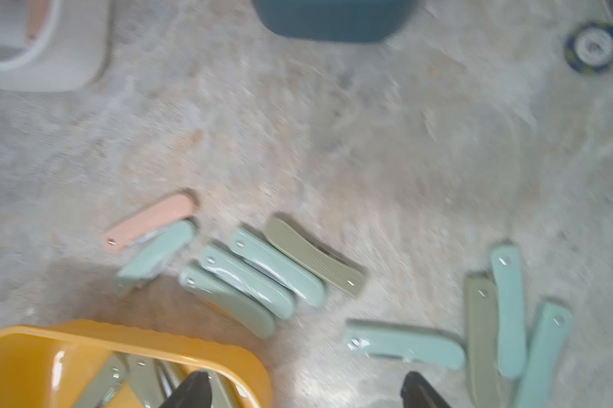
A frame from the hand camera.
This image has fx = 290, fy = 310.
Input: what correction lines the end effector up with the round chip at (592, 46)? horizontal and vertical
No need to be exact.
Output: 23 centimetres to the right, then 10 centimetres up
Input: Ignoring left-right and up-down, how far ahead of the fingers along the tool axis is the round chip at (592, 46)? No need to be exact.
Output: Roughly 21 centimetres
